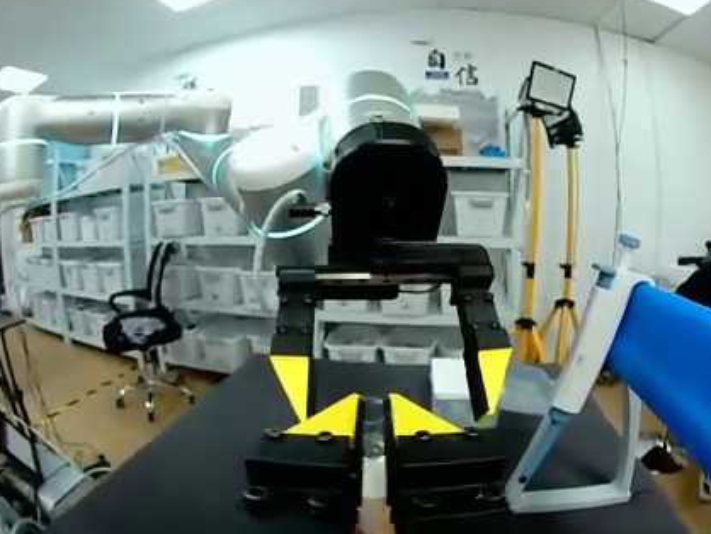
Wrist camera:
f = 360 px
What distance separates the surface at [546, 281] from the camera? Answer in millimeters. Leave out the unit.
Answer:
2129
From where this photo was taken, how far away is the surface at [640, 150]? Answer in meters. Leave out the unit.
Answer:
1.905
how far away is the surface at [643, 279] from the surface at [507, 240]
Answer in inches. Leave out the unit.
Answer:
64.6
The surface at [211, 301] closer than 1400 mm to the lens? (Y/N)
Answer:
N.
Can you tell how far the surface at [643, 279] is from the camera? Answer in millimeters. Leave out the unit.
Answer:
205
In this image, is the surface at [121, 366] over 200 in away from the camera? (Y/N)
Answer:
N.
